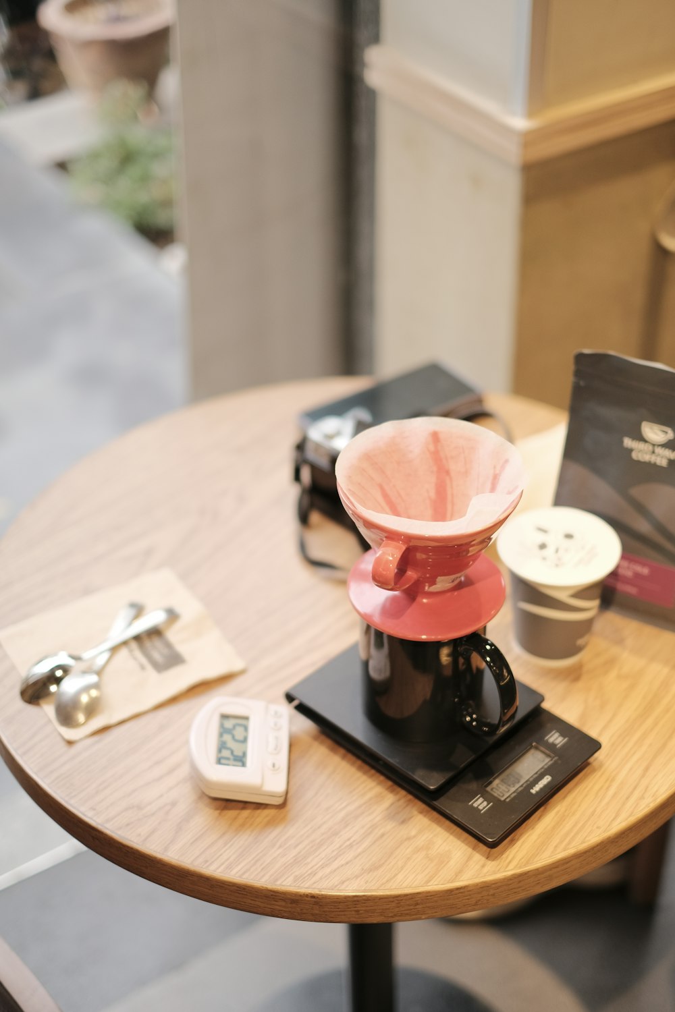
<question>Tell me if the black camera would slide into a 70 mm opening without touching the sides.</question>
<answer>nope</answer>
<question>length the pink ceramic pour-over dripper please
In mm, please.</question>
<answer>123 mm</answer>
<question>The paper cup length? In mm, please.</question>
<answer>98 mm</answer>
